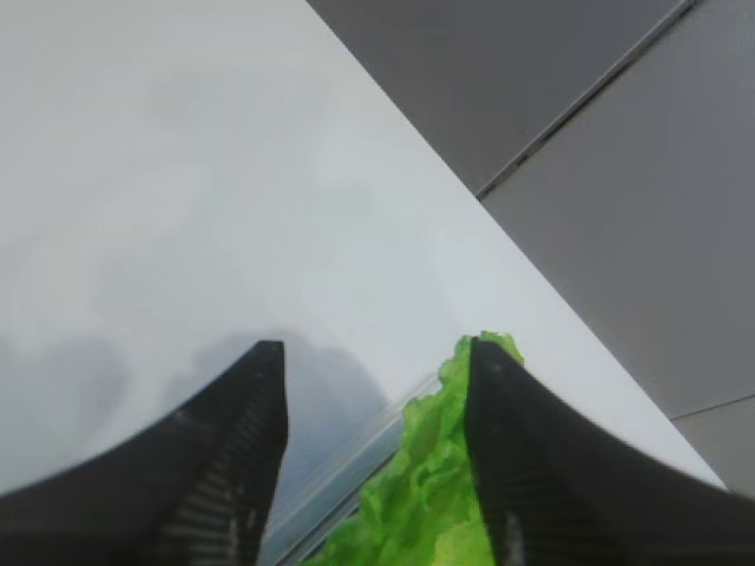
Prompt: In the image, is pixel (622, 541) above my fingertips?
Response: no

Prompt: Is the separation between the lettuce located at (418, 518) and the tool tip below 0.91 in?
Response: no

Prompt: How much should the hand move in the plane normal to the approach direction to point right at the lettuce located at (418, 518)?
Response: right by 0.4 in; down by 1.9 in

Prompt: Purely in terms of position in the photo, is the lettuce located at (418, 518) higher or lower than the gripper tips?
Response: lower

